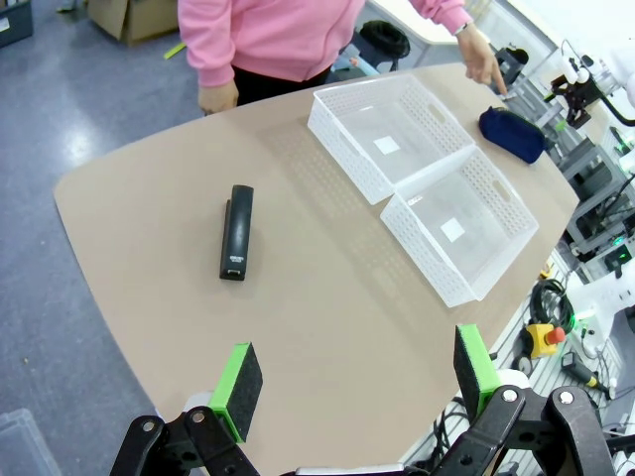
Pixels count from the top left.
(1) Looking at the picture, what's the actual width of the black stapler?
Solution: Somewhere near 33mm.
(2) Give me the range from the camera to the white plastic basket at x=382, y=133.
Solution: 693mm, roughly.
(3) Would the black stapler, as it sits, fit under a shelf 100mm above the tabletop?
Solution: yes
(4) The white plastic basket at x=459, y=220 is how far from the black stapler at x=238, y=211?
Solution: Straight line: 431mm.
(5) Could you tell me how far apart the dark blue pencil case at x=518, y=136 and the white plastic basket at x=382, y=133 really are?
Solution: It's about 431mm.
